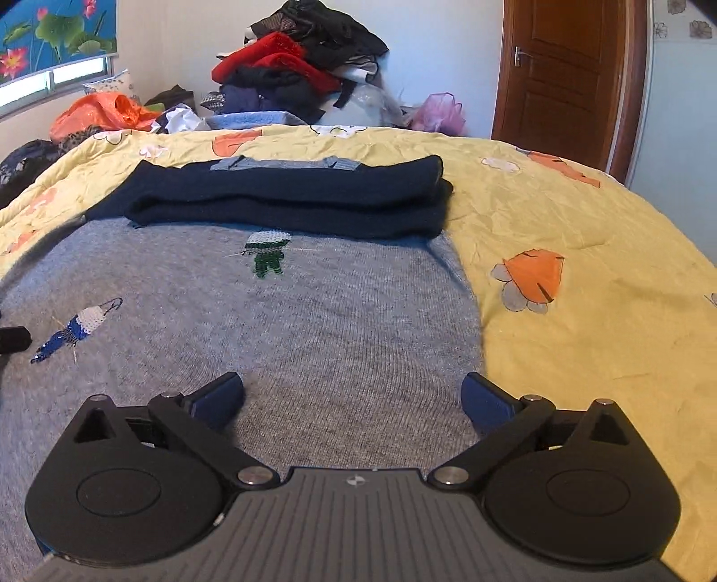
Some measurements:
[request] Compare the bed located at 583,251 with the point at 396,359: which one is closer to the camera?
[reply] point at 396,359
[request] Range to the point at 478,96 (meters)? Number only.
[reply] 1.79
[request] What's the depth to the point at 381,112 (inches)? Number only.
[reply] 64
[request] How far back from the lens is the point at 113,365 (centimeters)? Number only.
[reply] 14
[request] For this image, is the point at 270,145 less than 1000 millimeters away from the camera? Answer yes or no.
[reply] Yes.
